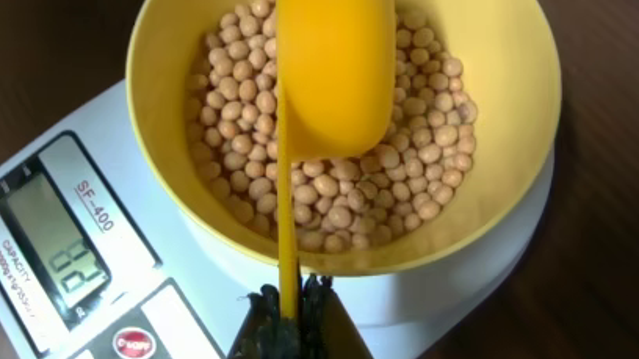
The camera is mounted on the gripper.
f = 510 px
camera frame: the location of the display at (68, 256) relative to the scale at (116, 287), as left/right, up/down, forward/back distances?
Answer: 0.8 inches to the left; 0.4 inches up; 0.2 inches forward
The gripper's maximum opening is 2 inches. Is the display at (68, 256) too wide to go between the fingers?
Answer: no
